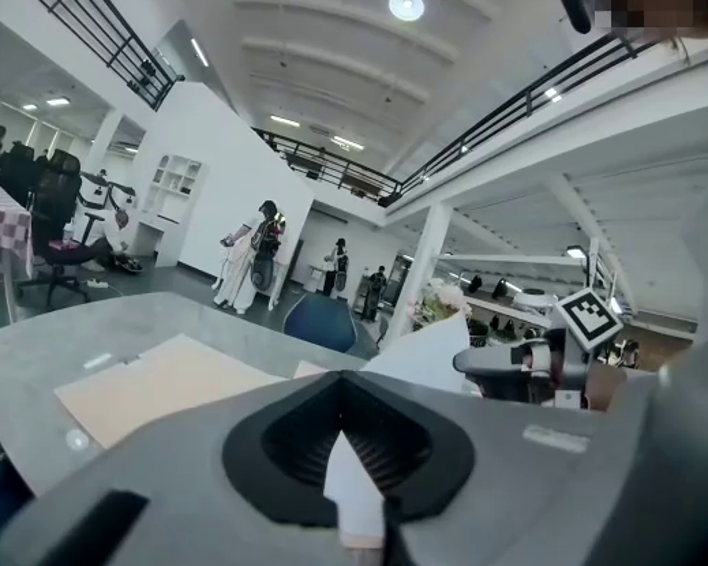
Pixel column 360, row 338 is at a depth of 143.1 in.
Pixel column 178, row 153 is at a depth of 99.7 in.
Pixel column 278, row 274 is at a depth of 126.1 in.
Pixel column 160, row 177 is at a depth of 97.1 in.
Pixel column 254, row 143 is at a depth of 115.5 in.
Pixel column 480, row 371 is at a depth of 8.1 in.
